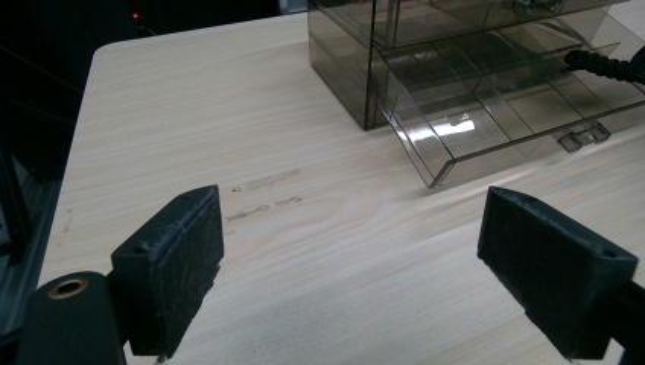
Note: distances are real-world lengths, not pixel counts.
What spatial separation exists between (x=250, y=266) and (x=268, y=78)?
0.221 meters

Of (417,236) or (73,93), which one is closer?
(417,236)

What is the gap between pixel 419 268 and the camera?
0.194m

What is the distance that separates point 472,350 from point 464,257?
0.176 ft

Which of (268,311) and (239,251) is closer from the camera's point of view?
(268,311)

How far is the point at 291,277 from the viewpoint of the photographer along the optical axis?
191mm

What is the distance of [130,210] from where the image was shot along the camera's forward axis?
22.7cm

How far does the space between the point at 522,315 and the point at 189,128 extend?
0.278 meters

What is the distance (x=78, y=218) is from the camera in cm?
22.3

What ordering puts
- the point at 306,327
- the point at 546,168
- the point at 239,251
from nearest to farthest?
the point at 306,327, the point at 239,251, the point at 546,168

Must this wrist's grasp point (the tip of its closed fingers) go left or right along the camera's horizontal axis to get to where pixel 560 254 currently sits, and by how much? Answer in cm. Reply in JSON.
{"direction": "right", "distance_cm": 4.0}

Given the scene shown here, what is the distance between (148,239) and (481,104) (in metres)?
0.313

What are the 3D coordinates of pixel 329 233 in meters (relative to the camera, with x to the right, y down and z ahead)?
(0.005, 0.033, 0.212)

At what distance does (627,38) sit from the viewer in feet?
0.918

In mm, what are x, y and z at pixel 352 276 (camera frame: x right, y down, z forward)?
(18, 55, 191)

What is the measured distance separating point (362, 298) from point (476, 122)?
0.640 feet

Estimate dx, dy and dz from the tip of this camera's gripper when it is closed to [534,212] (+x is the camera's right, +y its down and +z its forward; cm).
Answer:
(4.0, 0.1, -3.5)

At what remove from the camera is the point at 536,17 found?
26.5 cm

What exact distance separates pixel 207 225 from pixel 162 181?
0.596 ft

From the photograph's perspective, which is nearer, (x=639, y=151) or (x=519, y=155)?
(x=519, y=155)

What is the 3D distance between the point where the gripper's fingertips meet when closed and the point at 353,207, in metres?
0.115

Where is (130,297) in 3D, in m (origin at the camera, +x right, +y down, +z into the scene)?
(-0.039, 0.023, 0.066)

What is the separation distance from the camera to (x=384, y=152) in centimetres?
26.4

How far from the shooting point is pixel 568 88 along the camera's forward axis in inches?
12.76

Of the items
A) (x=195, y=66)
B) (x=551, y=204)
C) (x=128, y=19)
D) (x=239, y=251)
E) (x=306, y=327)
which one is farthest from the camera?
(x=128, y=19)

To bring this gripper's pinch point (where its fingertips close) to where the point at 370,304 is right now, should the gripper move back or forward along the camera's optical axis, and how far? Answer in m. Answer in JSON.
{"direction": "forward", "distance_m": 0.067}

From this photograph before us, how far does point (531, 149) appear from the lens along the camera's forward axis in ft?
0.733
